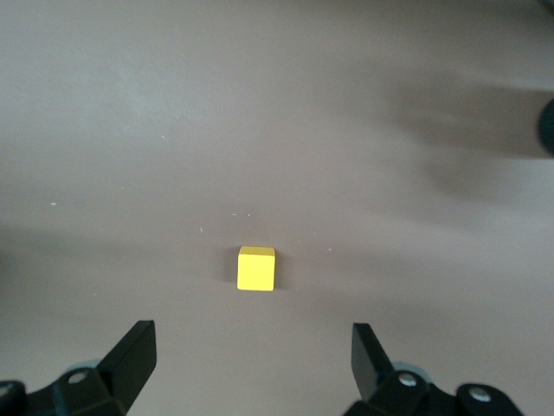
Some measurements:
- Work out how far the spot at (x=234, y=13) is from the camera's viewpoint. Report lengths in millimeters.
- Around 457 millimeters
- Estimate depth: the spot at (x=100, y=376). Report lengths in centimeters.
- Around 11.2 centimeters
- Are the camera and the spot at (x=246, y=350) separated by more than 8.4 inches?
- Yes
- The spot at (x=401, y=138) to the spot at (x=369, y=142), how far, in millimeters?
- Around 47 millimeters
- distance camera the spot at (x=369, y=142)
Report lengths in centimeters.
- Around 48.1 centimeters
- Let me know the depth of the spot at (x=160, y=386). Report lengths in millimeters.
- Around 529 millimeters
